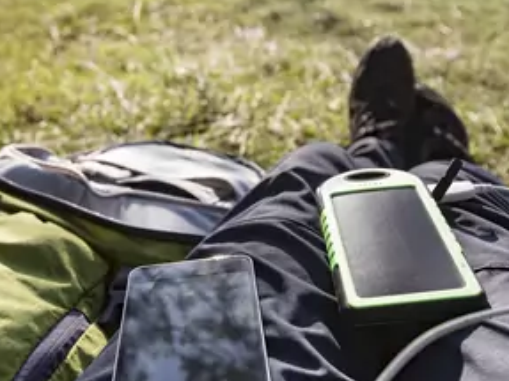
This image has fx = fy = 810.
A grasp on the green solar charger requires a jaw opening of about 8 centimeters.
